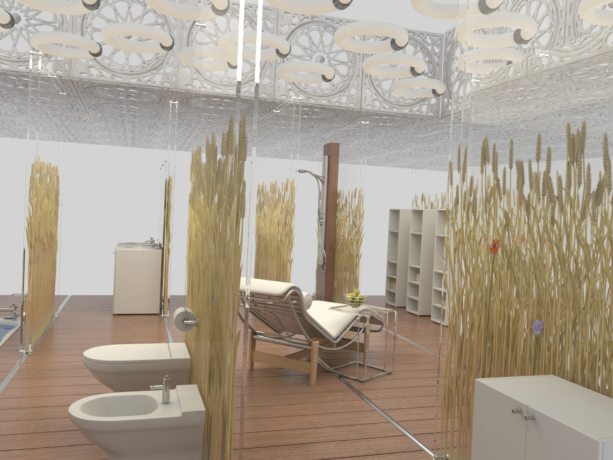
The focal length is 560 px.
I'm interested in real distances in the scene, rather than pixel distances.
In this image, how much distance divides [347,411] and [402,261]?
4733mm

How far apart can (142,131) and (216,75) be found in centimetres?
857

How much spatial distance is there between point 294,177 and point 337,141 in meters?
2.37

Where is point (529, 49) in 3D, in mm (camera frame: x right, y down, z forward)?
(967, -783, 2413)

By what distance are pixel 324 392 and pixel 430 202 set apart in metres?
4.59

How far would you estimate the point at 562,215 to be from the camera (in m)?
2.19

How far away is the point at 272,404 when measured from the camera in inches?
151

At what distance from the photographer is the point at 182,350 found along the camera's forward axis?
11.4 ft

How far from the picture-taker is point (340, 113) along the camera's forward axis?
7.99m

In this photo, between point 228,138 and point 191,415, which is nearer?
point 228,138

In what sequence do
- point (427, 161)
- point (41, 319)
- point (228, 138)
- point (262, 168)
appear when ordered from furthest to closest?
1. point (427, 161)
2. point (262, 168)
3. point (41, 319)
4. point (228, 138)

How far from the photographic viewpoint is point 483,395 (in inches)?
80.4

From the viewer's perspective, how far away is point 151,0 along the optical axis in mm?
4533

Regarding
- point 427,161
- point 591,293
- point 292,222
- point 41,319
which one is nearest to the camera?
point 591,293

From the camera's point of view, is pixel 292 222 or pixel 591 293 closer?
pixel 591 293

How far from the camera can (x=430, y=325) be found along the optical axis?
7059 mm

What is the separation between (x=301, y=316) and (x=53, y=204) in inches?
123

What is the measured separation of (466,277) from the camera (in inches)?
111

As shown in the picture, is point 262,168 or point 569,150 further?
point 262,168

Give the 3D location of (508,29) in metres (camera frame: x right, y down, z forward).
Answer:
(0.93, -0.92, 2.56)

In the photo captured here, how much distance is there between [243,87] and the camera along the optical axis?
2394 mm

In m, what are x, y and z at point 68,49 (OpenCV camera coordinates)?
(-2.72, -2.07, 6.39)

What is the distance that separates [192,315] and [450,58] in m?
6.18
